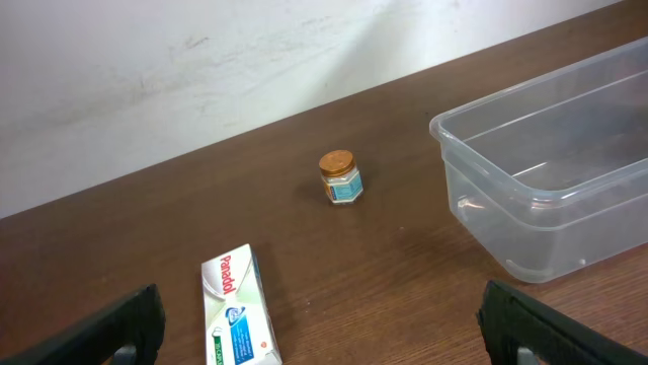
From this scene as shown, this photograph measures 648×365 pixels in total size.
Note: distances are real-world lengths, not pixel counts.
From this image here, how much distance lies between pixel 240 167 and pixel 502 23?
0.566 metres

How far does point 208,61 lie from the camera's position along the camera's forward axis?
54.4 centimetres

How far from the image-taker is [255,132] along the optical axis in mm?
607

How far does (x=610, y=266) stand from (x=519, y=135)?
13.2cm

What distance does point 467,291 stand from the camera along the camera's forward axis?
25.9cm

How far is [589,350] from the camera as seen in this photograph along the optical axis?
2.30 inches

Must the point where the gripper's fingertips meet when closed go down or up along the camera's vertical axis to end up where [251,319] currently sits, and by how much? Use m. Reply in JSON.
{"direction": "down", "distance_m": 0.073}

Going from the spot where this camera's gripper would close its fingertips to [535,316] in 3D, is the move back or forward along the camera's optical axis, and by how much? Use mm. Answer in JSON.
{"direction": "back", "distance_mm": 23}

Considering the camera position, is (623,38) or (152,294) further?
(623,38)

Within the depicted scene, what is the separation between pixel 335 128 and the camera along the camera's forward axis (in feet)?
1.761

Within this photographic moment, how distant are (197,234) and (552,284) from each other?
0.367 meters

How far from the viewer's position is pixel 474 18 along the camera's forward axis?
61.2 cm

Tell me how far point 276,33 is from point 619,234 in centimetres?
51.5

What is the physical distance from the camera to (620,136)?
1.141 feet

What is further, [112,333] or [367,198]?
[367,198]

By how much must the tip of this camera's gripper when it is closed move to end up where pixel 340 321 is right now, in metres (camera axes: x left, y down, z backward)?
(-0.014, 0.079, -0.171)

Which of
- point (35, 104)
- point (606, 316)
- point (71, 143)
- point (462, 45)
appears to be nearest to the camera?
point (606, 316)

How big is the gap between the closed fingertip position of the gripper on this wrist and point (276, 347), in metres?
0.191

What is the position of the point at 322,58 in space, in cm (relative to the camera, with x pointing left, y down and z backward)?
(0.5, -22.2, -58.5)

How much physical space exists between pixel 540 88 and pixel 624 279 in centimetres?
16.7

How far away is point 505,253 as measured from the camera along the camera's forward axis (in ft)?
0.853

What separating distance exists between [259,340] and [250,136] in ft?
1.368

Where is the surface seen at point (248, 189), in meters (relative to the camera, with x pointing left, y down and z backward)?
(0.107, 0.008, -0.460)

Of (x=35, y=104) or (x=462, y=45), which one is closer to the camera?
(x=35, y=104)

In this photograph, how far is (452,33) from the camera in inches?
24.32

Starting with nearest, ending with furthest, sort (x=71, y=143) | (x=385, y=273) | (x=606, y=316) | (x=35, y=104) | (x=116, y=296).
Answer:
(x=606, y=316), (x=385, y=273), (x=116, y=296), (x=35, y=104), (x=71, y=143)

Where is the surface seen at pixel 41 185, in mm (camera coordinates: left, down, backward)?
(508, 3, -581)
